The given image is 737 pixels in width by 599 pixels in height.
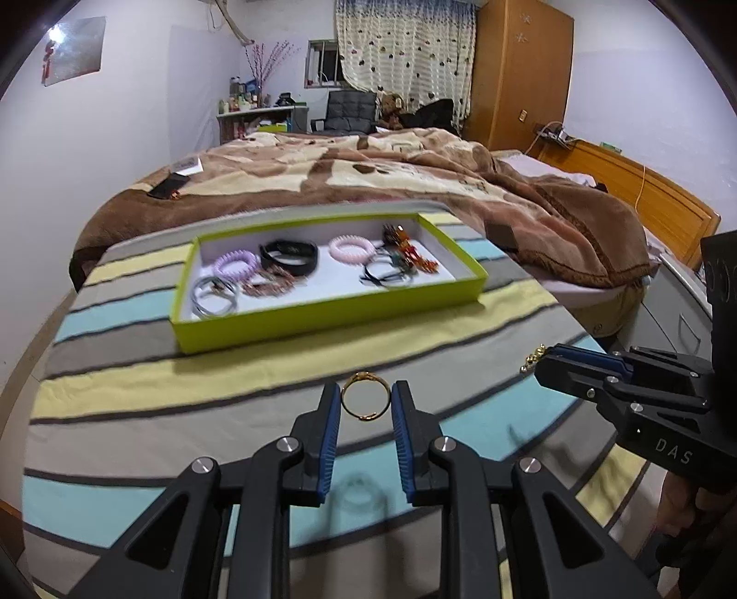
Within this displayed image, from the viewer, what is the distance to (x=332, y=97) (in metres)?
1.970

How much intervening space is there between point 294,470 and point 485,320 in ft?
0.741

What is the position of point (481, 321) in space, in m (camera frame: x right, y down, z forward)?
(0.109, 0.005, 0.248)

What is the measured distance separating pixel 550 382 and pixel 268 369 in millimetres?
183

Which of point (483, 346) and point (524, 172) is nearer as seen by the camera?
point (483, 346)

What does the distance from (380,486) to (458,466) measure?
0.297ft

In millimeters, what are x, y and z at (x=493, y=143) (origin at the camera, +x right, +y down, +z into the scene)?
(888, -1189, 1543)

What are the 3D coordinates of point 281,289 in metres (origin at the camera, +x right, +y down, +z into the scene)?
(-0.077, -0.025, 0.255)

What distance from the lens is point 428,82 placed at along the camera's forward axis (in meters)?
1.854

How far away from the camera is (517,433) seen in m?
0.165

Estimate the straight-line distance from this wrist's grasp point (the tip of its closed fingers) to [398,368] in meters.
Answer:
0.077

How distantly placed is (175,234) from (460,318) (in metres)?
0.397

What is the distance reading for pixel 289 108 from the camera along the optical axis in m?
1.821

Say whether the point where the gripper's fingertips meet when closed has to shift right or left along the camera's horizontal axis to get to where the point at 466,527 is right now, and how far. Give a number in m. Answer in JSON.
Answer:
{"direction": "right", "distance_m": 0.023}

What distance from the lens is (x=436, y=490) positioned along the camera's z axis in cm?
6.5

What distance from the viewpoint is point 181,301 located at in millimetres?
200

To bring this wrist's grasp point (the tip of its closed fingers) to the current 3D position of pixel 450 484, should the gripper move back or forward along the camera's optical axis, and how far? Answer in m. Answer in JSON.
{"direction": "back", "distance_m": 0.068}

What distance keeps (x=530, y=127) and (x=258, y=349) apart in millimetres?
2161

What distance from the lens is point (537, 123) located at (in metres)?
1.340

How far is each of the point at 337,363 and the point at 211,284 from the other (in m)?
0.157

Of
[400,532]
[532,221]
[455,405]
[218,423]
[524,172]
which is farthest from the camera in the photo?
[524,172]

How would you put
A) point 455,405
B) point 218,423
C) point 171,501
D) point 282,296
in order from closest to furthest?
point 171,501, point 218,423, point 455,405, point 282,296

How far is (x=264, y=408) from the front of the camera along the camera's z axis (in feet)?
0.550

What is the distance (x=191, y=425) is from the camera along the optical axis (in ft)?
0.490

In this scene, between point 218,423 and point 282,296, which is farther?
point 282,296

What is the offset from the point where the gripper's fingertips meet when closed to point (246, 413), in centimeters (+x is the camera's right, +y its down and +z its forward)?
(-7.6, 2.7, 3.3)

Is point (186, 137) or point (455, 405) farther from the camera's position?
point (186, 137)
